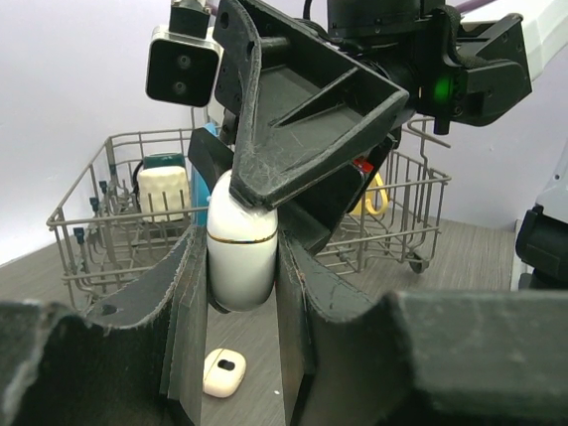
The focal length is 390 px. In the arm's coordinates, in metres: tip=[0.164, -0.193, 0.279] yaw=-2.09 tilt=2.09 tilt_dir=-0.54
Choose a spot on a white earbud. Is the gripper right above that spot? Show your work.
White earbud: pixel (242, 234)
Where the gripper would land: (242, 237)
Error right in the picture ≈ 0.001 m
Error up in the picture ≈ -0.030 m
Picture right, in the arm's axes = (cos(yaw), sin(yaw)) = (cos(-2.09), sin(-2.09)) = (-0.496, -0.868)
Picture up, in the arm's axes = (-sin(yaw), cos(yaw)) = (0.868, -0.496)
Move = error right * picture right + error up * picture up = 0.001 * (-0.496, -0.868) + (-0.030) * (0.868, -0.496) = (-0.027, 0.014) m
Target = tip + move = (0.164, -0.193) + (-0.027, 0.014) = (0.137, -0.179) m
Distance to move = sqrt((-0.027)^2 + 0.014^2) = 0.030 m
Lined up (within 0.02 m)? 0.030 >= 0.02, so no
